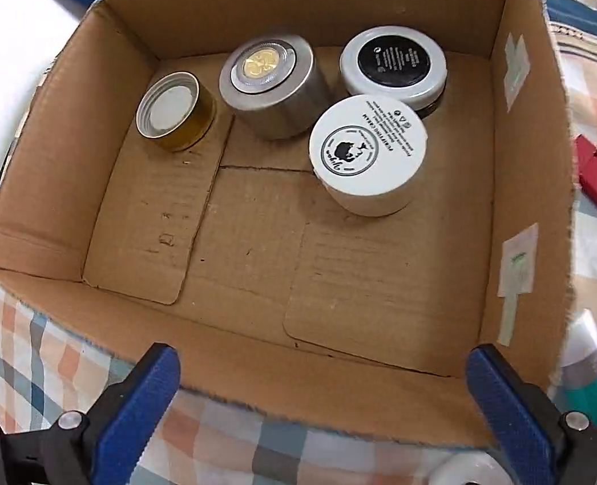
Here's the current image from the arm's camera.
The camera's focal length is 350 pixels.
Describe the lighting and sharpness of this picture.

The scene is evenly lit with soft shadows, and the picture is slightly soft but clear enough to make out the objects.

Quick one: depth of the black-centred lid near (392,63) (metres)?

0.202 metres

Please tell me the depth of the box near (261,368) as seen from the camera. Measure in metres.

0.146 metres

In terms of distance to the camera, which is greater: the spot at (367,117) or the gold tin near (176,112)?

the gold tin near (176,112)

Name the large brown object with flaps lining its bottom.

An open cardboard box

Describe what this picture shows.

A gripper with two blue-padded fingers is over an open cardboard box holding four small round containers, set on a checked cloth.

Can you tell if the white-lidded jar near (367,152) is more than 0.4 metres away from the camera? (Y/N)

N

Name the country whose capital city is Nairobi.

Kenya

